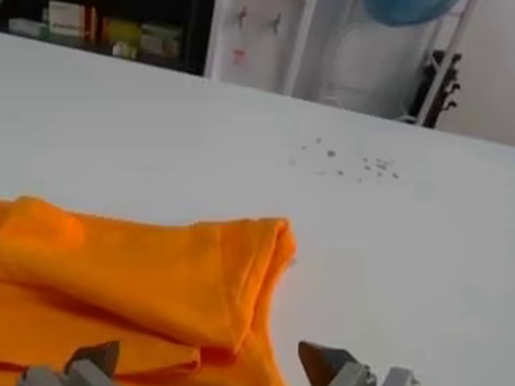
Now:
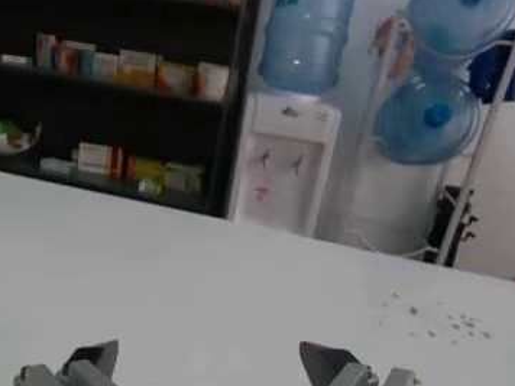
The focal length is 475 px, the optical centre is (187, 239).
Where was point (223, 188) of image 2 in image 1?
[200, 51]
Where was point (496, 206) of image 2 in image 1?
[478, 69]
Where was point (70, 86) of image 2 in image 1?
out of view
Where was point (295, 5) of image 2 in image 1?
out of view
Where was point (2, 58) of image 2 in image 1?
out of view
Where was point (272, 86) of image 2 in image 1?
out of view
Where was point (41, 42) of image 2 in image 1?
out of view
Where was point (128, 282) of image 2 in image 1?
[54, 122]
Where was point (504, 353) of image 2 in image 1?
[404, 189]
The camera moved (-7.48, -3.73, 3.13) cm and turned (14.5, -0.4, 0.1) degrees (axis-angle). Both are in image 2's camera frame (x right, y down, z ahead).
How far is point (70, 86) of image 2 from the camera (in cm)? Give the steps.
In image 1: out of view, so can't triangulate
Estimated depth ≈ 196.7 cm
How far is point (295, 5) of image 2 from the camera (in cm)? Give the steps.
In image 1: out of view, so can't triangulate
Estimated depth ≈ 142.4 cm
